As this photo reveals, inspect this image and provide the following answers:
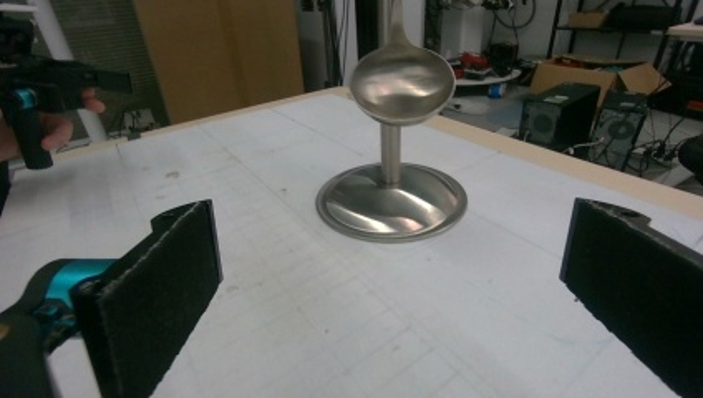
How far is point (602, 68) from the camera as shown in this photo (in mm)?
2230

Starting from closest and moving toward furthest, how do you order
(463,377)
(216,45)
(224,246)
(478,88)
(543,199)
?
(463,377)
(224,246)
(543,199)
(216,45)
(478,88)

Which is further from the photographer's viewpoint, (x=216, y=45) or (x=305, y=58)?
(x=305, y=58)

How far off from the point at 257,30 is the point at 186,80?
441 mm

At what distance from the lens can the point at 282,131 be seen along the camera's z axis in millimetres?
542

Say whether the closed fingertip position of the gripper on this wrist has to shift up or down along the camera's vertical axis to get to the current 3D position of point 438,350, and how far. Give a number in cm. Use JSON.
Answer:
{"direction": "down", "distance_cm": 8.1}

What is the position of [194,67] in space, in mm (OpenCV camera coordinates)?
(-773, -650, 1776)

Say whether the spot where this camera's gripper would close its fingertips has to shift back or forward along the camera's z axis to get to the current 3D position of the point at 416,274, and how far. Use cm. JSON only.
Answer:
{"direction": "forward", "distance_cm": 14.9}

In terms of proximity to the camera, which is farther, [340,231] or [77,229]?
[77,229]

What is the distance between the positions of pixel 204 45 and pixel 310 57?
776mm

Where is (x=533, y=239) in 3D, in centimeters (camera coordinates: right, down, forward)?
(14.5, 3.3, 28.6)

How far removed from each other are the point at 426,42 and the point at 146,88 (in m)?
2.17

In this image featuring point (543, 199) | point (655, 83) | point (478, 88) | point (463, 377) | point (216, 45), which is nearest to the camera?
point (463, 377)

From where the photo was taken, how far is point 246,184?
402mm

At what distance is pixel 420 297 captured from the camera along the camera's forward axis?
0.795 ft

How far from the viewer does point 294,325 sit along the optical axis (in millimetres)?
229

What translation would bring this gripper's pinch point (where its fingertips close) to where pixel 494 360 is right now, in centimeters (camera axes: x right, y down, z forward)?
(7.1, 8.3, 8.6)

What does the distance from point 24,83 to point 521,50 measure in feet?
11.58

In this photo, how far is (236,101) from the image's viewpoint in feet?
6.34

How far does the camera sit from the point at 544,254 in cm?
27.0

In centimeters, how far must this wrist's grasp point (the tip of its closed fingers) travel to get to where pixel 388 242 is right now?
18.6

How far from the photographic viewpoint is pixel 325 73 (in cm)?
232.7

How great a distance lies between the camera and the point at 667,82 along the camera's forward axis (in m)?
2.04

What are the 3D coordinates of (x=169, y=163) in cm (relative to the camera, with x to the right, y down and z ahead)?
(-23.7, -4.6, 47.0)

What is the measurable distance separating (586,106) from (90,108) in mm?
1787

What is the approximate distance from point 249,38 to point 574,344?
1979 millimetres

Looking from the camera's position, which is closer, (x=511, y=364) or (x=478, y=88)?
(x=511, y=364)
